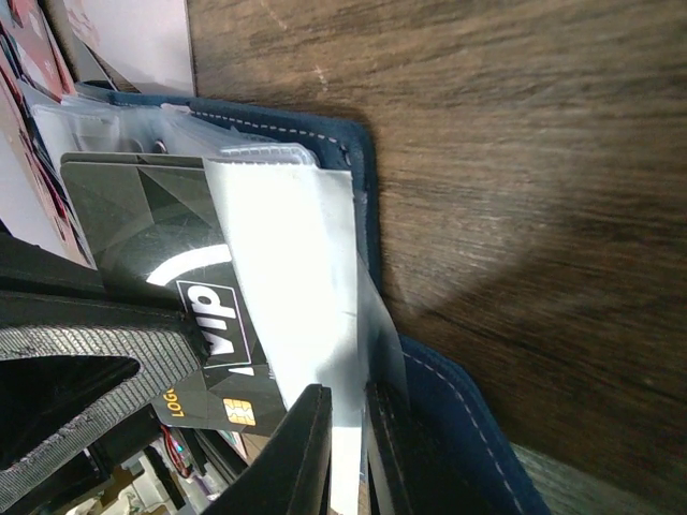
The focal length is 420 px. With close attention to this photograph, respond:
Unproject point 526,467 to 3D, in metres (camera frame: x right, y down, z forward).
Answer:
(0.032, 0.037, 0.073)

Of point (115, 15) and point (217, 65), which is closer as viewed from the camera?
point (217, 65)

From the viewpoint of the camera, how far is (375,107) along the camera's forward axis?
63 mm

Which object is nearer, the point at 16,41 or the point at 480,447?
the point at 480,447

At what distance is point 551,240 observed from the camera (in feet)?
0.169

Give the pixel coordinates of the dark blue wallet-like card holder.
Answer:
[456, 413]

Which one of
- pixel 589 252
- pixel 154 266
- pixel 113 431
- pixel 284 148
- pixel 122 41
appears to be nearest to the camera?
pixel 589 252

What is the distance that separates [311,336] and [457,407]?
0.110 ft

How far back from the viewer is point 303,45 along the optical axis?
0.069 m

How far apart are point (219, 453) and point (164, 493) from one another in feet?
3.825

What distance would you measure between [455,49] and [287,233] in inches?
1.73

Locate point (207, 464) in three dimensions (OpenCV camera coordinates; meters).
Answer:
(-0.128, 0.197, 0.397)

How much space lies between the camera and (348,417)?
9.8 cm

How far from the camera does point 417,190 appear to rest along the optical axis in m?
0.064

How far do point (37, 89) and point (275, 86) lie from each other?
224 millimetres

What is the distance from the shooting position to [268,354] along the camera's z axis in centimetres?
10.2

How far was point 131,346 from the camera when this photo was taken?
100mm

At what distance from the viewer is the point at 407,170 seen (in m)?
0.064

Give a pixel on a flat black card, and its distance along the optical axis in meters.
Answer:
(160, 224), 0.091 meters
